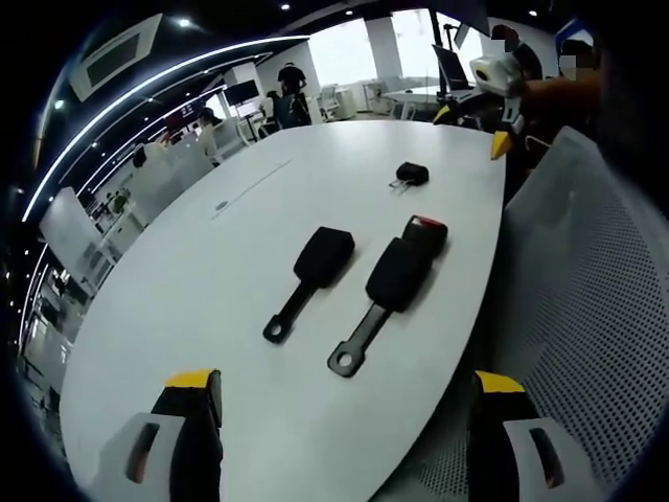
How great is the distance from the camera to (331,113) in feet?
11.856

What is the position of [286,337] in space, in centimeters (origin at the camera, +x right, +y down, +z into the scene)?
(-6.5, 7.7, 23.0)

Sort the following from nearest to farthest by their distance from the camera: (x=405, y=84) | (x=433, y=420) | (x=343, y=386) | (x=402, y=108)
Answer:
(x=433, y=420) < (x=343, y=386) < (x=402, y=108) < (x=405, y=84)

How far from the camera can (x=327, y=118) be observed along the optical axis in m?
3.586

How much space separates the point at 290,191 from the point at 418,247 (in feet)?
1.101

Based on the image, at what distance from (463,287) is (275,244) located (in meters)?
0.279

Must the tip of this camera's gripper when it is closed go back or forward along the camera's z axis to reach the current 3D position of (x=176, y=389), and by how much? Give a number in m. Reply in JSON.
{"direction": "back", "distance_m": 0.053}

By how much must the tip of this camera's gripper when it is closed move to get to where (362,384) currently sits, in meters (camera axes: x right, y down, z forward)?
(0.011, 0.048, 0.066)

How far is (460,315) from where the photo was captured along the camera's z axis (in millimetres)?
202

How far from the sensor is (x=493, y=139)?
221 millimetres

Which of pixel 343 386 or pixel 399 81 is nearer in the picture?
pixel 343 386

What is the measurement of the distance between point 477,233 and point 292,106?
309.1 centimetres

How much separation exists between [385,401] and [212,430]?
0.151 m

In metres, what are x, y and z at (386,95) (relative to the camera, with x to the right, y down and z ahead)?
(0.391, -1.668, 1.648)

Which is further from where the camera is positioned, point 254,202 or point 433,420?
point 254,202

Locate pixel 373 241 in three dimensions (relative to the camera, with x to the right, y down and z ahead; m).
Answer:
(0.038, -0.036, 0.298)

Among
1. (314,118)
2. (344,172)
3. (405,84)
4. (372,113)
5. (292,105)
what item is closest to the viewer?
(344,172)

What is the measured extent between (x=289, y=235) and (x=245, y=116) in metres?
3.843

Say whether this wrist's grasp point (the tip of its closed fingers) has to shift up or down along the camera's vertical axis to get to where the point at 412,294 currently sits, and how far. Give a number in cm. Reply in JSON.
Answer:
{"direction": "up", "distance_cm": 3.1}

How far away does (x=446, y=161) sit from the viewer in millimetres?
416

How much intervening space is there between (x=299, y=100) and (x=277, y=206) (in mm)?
2979

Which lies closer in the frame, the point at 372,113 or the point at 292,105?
the point at 292,105

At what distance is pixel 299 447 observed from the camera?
15.0 centimetres

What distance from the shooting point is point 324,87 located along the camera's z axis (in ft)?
10.800

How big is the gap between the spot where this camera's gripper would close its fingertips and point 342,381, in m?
0.087

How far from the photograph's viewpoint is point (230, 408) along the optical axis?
18.2 centimetres

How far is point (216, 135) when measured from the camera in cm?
197.3
